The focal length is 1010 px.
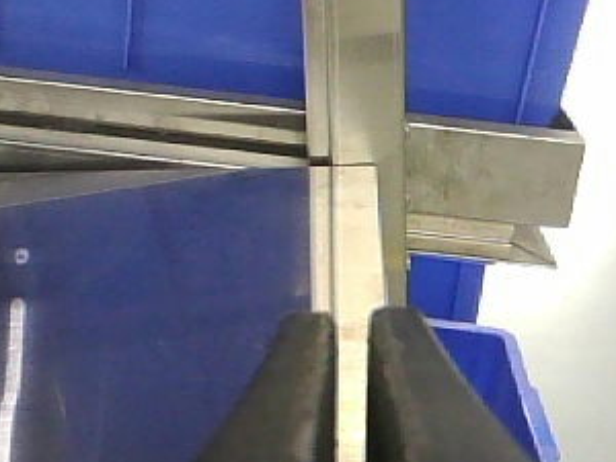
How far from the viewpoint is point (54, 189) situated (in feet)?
2.117

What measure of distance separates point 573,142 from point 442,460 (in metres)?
0.653

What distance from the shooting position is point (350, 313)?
0.493m

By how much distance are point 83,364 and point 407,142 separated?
0.329 meters

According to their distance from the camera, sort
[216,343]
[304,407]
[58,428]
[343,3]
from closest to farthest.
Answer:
1. [304,407]
2. [58,428]
3. [216,343]
4. [343,3]

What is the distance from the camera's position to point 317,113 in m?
0.655

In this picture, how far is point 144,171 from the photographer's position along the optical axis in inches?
26.39

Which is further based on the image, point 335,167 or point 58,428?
point 335,167

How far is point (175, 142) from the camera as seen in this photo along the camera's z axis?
27.64 inches

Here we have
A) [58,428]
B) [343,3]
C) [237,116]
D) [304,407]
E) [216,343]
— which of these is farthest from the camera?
[237,116]

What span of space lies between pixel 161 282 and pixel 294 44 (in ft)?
0.876

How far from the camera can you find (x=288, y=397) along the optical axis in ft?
0.315

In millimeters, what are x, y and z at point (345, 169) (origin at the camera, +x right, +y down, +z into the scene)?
(24, -40, 657)

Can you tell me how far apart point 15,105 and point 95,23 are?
0.270ft

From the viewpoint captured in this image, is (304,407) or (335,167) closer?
(304,407)

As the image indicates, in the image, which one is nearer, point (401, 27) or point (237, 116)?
point (401, 27)

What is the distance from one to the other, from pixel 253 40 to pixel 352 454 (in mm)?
404

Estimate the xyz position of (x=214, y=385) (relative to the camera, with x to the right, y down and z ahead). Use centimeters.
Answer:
(-4.0, 6.5, 44.4)

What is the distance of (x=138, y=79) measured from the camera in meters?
0.747

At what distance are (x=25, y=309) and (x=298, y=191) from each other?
18.7 cm

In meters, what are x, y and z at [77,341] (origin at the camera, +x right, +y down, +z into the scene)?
(-0.106, 0.050, 0.480)

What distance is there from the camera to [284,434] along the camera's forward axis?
0.089 m

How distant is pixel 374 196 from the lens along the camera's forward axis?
61.4 centimetres
